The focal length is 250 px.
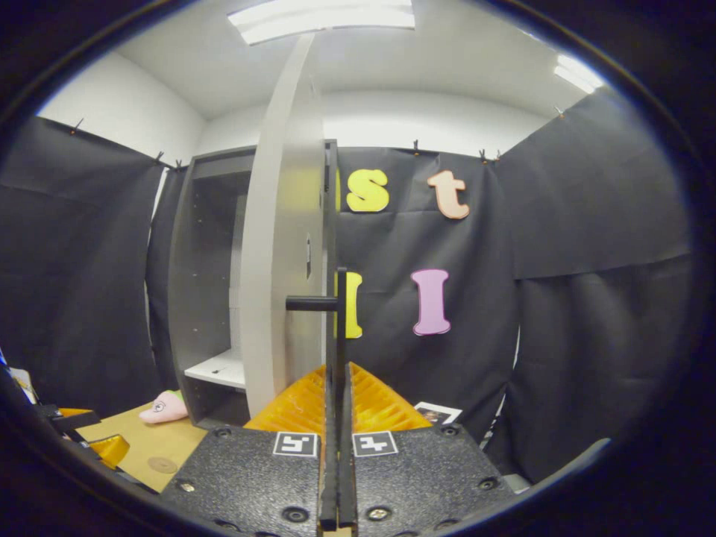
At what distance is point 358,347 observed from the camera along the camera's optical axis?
34.25 inches

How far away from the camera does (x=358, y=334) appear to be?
2.889 ft

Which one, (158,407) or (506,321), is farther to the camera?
(506,321)

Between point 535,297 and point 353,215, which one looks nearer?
point 535,297

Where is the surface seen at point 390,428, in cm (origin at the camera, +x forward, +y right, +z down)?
(7.0, 1.4, 6.8)

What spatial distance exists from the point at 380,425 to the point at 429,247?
91.6 cm

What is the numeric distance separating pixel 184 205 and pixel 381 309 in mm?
764

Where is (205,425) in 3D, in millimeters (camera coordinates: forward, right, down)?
(387, -383, 466)

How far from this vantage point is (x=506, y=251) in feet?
2.78

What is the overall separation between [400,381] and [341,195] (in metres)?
0.92

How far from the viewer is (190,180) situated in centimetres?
42.2

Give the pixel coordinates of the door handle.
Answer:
(339, 329)

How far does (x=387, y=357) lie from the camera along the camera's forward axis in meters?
0.86

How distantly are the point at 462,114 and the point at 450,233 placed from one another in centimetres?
91.2

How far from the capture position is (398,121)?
3.462 ft

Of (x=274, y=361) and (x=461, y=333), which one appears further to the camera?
(x=461, y=333)

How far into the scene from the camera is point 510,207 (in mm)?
844

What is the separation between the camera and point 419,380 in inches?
32.88
